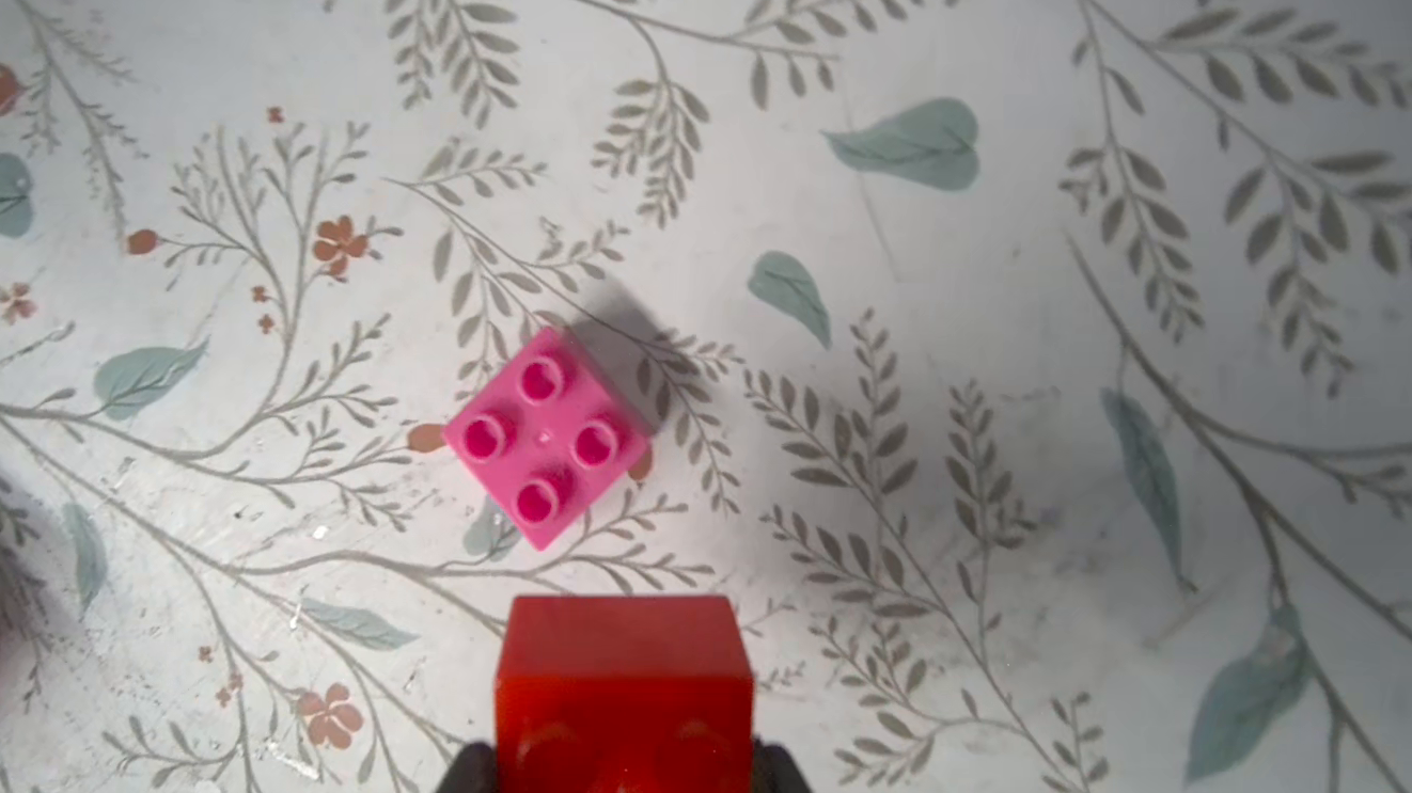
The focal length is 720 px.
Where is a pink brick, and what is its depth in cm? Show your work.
Pixel: (545, 435)
Endpoints: (493, 378), (601, 495)
Size in pixels = √((601 - 493)² + (495 - 378)²) = 159 px
Physical size ≈ 3.1 cm
Depth = focal length × physical size / size in pixels = 720 × 3.1 / 159 = 14.0 cm
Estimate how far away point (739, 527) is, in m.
0.162
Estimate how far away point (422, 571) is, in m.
0.171
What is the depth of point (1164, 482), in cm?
15.1
